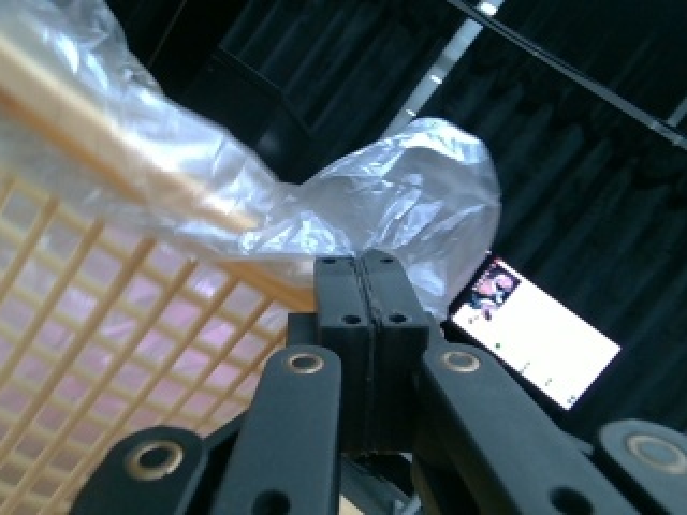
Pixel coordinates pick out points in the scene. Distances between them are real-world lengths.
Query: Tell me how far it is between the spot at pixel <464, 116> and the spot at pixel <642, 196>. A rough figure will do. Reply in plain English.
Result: The estimated distance from the spot at pixel <642, 196> to the spot at pixel <464, 116> is 0.9 m.
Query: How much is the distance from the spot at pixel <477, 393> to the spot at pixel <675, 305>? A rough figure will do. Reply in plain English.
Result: Measured point to point, the spot at pixel <477, 393> and the spot at pixel <675, 305> are 2.6 m apart.
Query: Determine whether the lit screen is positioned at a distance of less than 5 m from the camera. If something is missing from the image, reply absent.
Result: Yes.
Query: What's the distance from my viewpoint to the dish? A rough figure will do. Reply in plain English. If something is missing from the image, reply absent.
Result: absent
